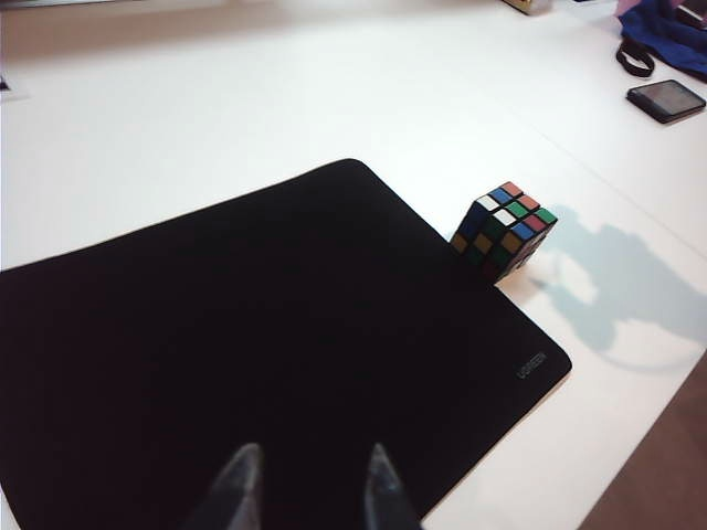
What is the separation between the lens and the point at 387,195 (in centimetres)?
48.8

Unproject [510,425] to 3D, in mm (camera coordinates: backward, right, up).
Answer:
(-359, 105, -114)

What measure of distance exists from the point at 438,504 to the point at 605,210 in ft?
1.341

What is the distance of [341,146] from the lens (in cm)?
52.6

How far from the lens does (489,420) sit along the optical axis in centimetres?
35.8

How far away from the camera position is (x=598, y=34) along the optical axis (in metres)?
0.951

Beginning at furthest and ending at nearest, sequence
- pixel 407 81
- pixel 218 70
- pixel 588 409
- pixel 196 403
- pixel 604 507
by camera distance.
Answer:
pixel 407 81, pixel 218 70, pixel 588 409, pixel 604 507, pixel 196 403

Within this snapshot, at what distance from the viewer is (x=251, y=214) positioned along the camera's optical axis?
42.7 cm

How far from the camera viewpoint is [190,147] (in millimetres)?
465

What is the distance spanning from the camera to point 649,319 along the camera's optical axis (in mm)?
474

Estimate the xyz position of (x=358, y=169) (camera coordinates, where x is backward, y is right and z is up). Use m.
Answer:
(-0.504, -0.005, 0.098)

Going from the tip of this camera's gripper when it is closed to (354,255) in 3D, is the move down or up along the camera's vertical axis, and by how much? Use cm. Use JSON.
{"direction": "up", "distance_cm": 4.7}

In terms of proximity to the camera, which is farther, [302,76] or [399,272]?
[302,76]

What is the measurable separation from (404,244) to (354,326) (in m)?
0.106

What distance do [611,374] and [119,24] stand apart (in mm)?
615

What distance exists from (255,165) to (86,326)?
213 millimetres

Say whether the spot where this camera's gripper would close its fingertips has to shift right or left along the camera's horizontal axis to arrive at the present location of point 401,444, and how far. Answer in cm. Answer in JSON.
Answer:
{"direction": "right", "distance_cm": 3.5}

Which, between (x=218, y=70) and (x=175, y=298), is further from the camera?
(x=218, y=70)

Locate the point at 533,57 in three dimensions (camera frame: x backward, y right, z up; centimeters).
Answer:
(-80.1, 27.0, 33.2)

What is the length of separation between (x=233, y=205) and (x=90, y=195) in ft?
0.359

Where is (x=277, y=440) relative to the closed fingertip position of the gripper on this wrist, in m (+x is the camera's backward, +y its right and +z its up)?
(-0.216, -0.043, -0.070)

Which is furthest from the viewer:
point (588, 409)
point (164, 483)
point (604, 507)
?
point (588, 409)

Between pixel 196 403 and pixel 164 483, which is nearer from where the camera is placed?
pixel 164 483

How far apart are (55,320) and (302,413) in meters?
0.169

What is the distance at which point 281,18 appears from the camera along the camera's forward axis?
66.9 centimetres

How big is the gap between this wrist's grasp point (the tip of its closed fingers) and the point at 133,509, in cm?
22.7

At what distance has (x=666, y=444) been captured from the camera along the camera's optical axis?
38.8 cm
